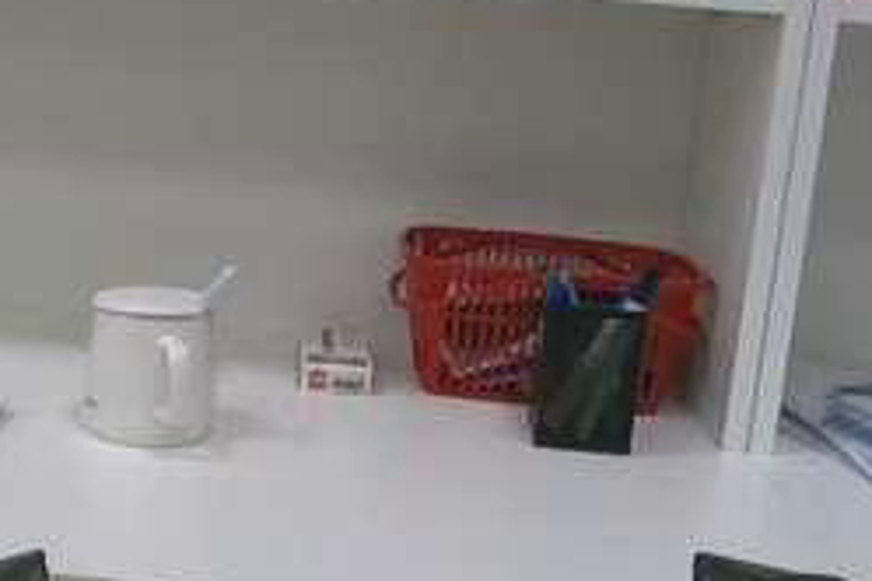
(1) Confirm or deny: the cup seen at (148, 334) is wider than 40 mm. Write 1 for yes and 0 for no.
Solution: 1
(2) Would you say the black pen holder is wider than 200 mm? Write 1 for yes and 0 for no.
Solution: 0
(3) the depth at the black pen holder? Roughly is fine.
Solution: about 992 mm
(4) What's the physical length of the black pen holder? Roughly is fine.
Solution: about 112 mm
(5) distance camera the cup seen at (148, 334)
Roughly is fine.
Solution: about 921 mm
